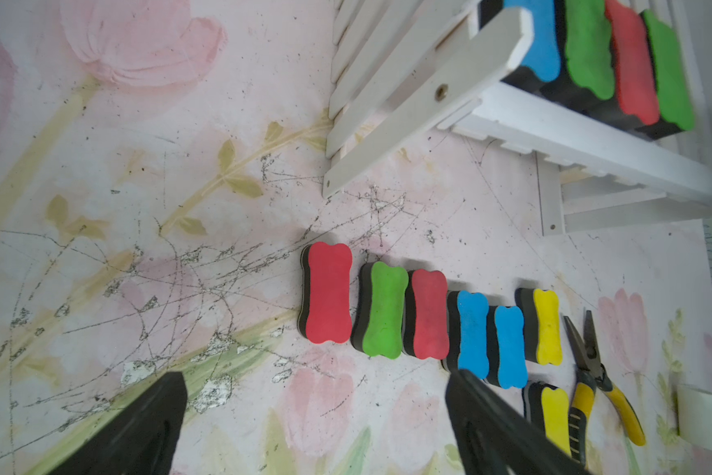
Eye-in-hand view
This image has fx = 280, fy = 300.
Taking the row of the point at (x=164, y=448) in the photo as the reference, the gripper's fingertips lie above it.
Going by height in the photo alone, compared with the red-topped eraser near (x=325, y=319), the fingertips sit lower.
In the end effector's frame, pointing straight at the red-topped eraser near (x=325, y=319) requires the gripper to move down.
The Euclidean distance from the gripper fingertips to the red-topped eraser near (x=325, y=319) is 4.5 inches.
